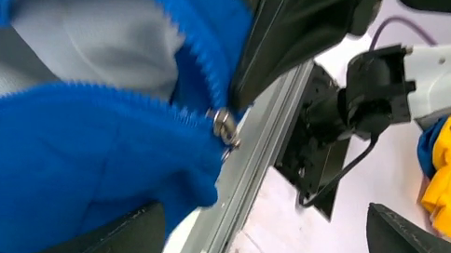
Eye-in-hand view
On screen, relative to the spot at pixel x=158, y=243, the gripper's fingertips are higher.
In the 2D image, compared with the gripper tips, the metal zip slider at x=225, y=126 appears higher.
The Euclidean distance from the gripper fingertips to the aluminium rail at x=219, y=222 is 22.6 cm.
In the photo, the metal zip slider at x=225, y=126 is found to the left of the gripper.
